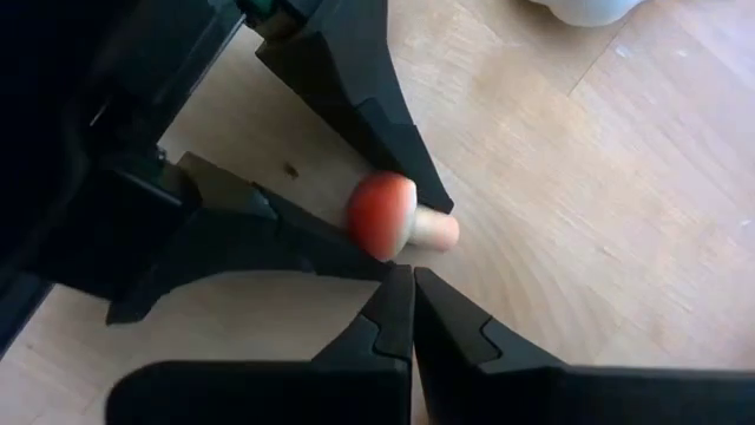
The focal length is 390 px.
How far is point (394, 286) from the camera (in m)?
0.089
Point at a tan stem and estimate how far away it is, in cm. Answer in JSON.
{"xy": [437, 231], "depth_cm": 12.3}
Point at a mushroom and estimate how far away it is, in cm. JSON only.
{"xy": [380, 217], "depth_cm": 11.0}
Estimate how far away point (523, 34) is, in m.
0.134
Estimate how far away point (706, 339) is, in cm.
13.8
